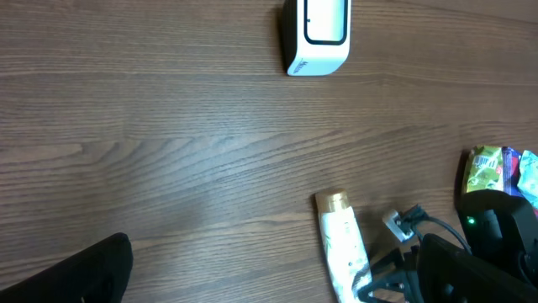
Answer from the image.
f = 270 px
the white Pantene tube L-R distance from jaws = Right: 10.7 cm.
approach-axis distance from the gripper tips to the white Pantene tube = 20.9 cm.
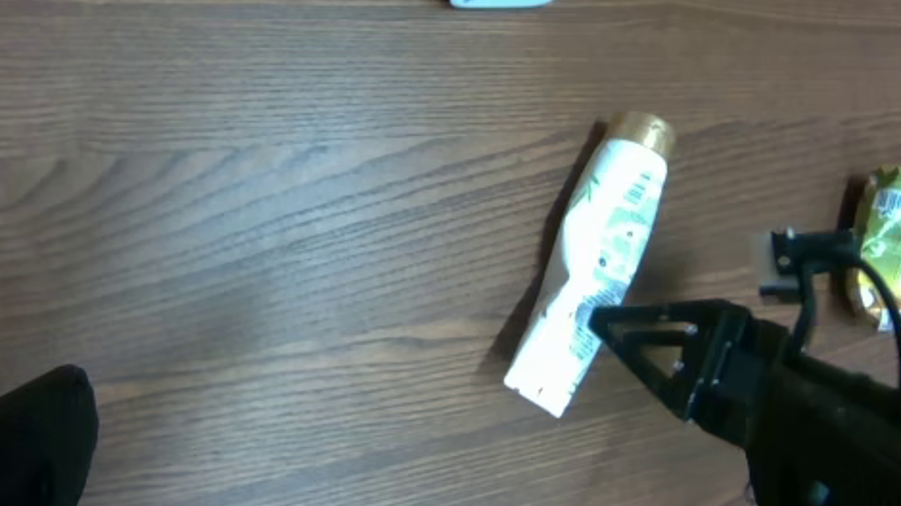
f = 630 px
the white Pantene tube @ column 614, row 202 L-R distance from jaws = Right: 13.5 cm.
approach-axis distance from the gripper tips to the white Pantene tube = 29.9 cm.
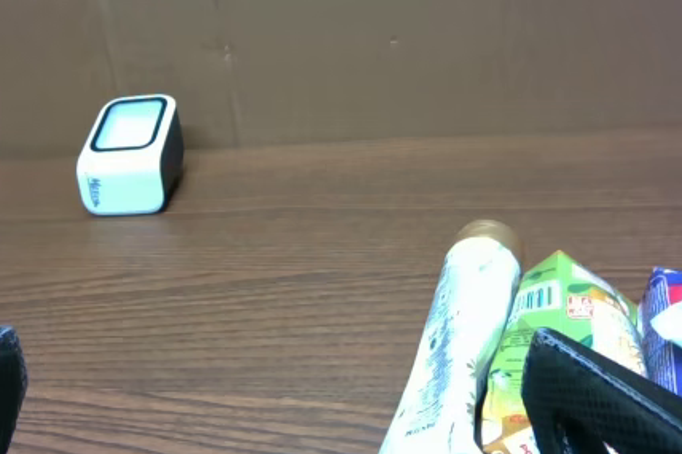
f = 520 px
the green packet L-R distance from jaws = Right: 15.8 cm.
approach-axis distance from the gripper tips to the white Pantene tube = 9.2 cm.
